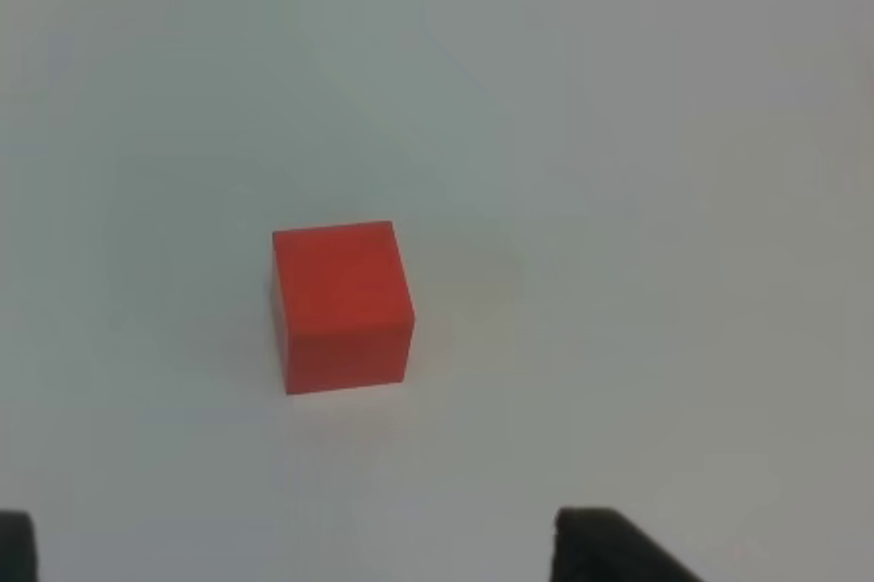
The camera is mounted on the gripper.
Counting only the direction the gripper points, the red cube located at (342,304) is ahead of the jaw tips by 21.6 cm.
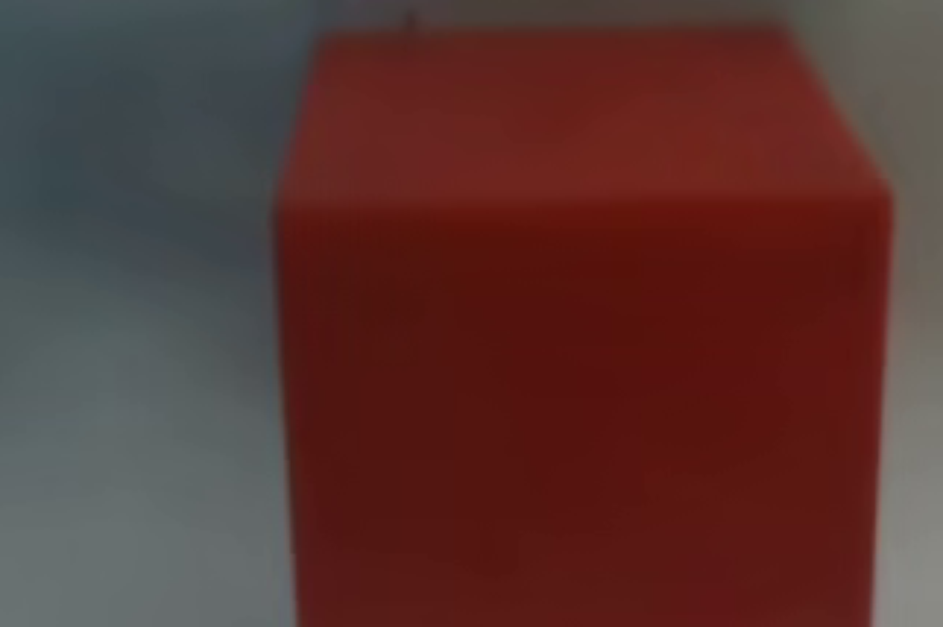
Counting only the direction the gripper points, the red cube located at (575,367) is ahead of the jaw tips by 1.8 cm.
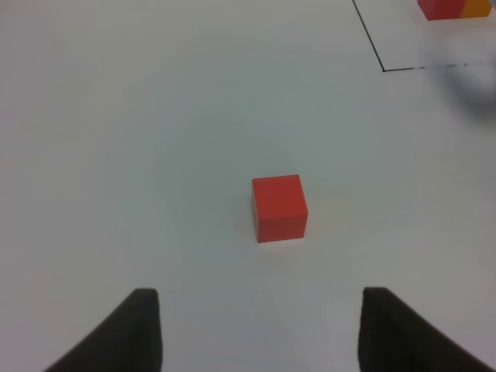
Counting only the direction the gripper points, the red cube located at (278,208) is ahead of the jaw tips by 21.6 cm.
